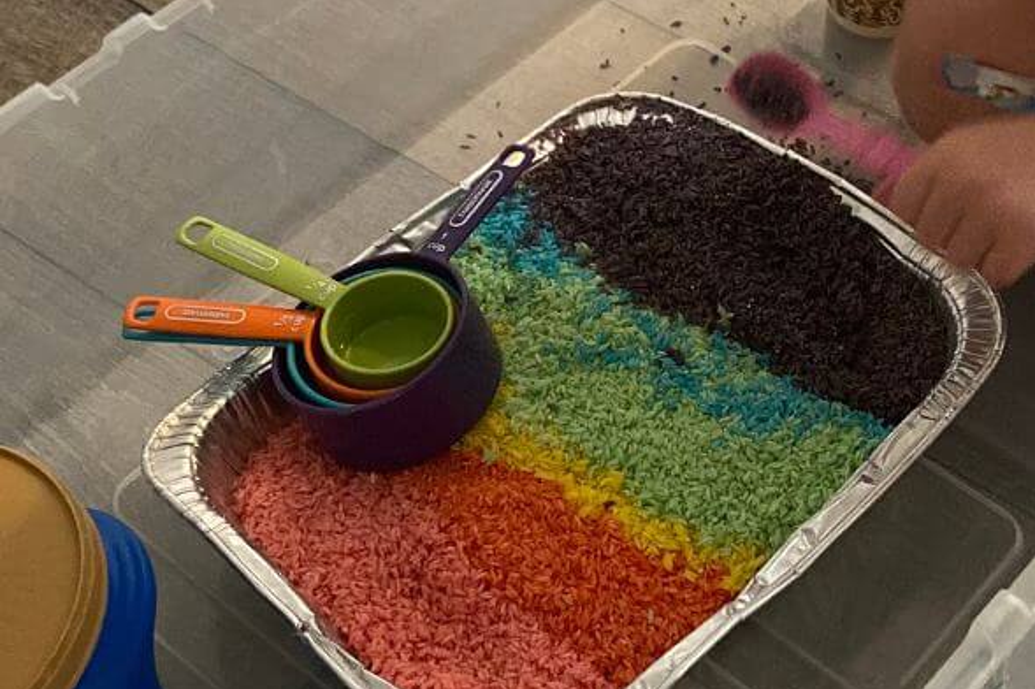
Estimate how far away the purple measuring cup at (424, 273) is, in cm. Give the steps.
Opposite edges: (272, 355), (531, 162)
True size ≈ 15.0 cm
Apparent size = √((531 − 272)² + (355 − 162)²) = 323 px
Focal length ≈ 1640 px
Depth = focal length × true size / apparent size = 1640 × 15.0 / 323 = 76.2 cm
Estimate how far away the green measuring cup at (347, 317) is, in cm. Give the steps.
Opposite edges: (177, 239), (456, 309)
True size ≈ 13.5 cm
Apparent size = √((456 − 177)² + (309 − 239)²) = 288 px
Depth = focal length × true size / apparent size = 1640 × 13.5 / 288 = 76.9 cm
